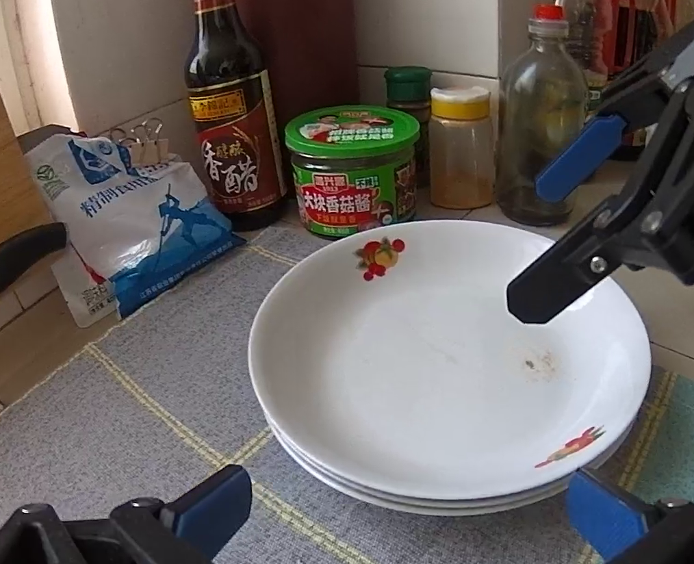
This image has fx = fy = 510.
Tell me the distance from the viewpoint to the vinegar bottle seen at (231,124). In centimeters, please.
38.0
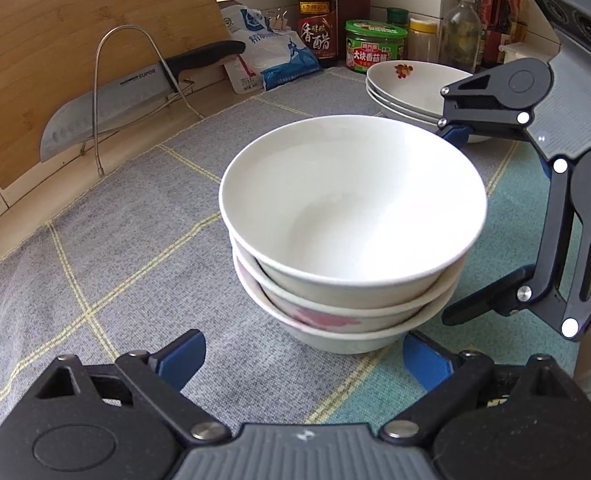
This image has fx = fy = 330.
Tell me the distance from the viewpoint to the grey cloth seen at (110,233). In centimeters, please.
25.3
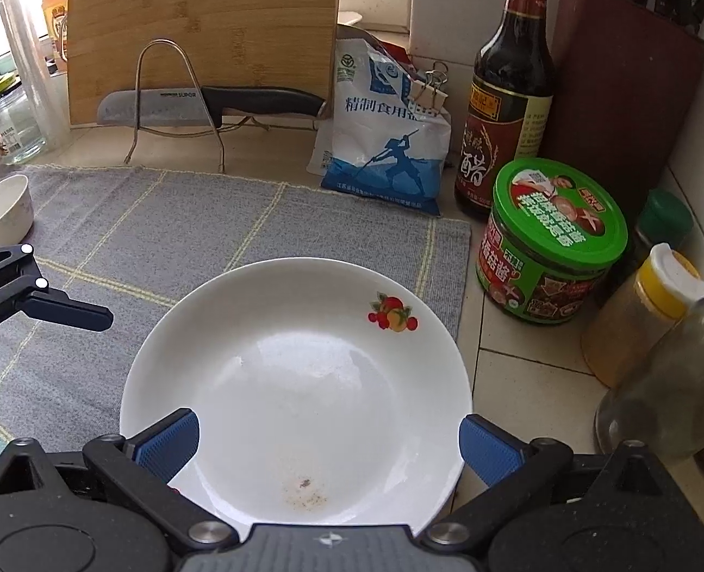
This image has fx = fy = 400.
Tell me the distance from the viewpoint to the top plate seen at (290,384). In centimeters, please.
23.8
